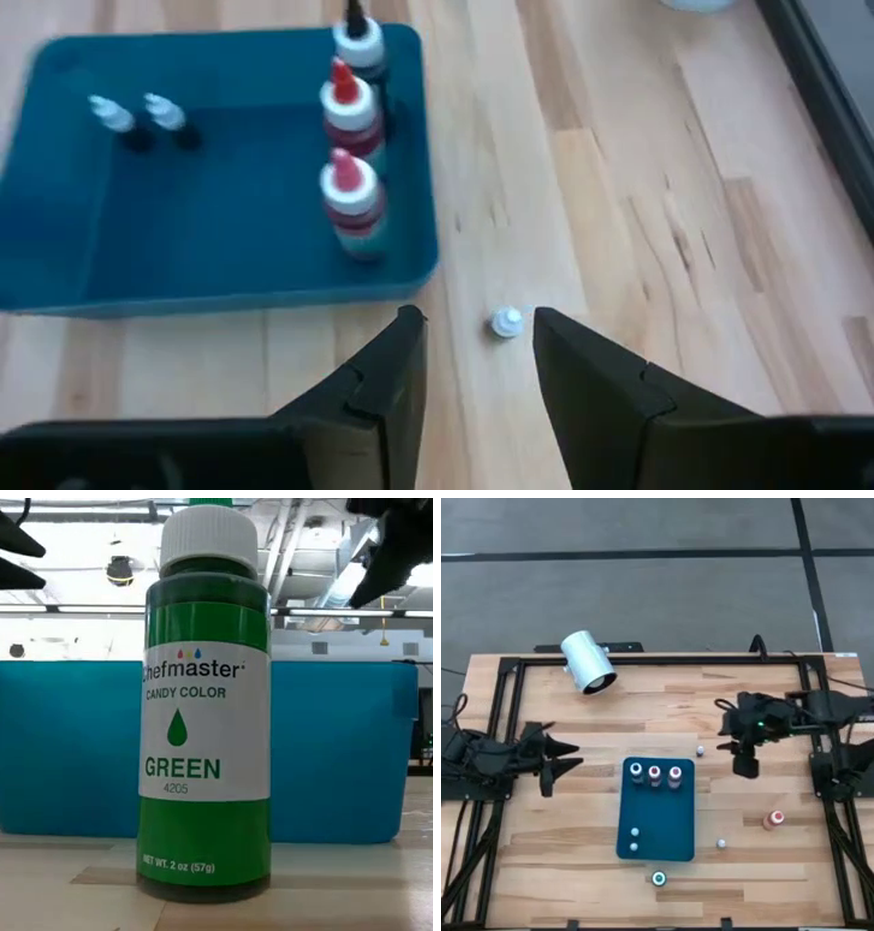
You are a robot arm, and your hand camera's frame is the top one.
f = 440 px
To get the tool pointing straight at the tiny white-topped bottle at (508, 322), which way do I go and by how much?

3.0 cm right and 7.8 cm down

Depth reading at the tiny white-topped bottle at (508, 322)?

26.1 cm

